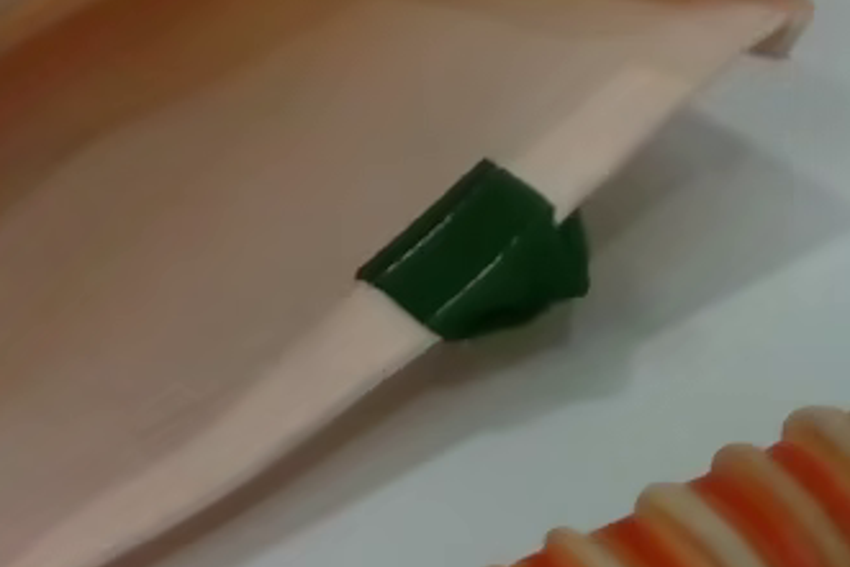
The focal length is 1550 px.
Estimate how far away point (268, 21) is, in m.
0.420
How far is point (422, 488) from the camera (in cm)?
32.5
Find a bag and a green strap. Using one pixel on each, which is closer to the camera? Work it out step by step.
Bag: pixel (160, 162), depth ≈ 39.2 cm
Green strap: pixel (486, 260), depth ≈ 33.6 cm
Compare the depths: 33.6 < 39.2
Answer: green strap
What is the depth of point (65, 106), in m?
0.409
